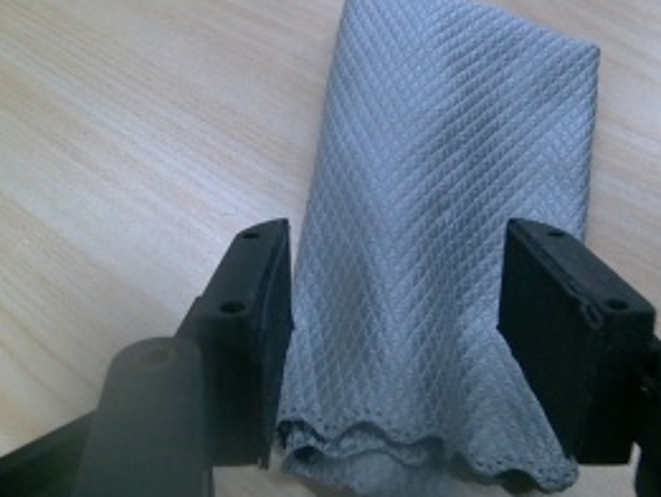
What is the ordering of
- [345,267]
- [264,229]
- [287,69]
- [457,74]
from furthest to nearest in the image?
[287,69] → [457,74] → [345,267] → [264,229]

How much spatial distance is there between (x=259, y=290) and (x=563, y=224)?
0.092 metres

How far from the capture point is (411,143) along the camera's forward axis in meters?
0.133

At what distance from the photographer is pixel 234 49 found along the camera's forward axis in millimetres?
173

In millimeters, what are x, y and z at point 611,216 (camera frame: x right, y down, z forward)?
(77, -9, 147)

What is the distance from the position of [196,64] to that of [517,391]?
131 mm

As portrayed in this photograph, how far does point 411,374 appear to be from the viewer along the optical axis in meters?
0.108

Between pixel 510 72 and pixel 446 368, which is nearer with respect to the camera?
pixel 446 368

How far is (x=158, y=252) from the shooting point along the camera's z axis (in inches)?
5.57

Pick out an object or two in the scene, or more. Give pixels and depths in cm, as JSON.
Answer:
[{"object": "cloth", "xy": [446, 143], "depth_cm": 13.6}]

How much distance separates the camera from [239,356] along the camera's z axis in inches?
2.80

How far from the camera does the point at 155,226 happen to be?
0.475 ft

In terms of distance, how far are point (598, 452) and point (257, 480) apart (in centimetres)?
7.2

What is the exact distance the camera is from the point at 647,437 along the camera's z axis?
0.069 m

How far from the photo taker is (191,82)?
0.167m

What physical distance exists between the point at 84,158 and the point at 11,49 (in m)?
0.052

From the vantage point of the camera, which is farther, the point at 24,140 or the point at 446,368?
the point at 24,140

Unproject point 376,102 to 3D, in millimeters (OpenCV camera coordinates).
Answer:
(12, -37, 140)
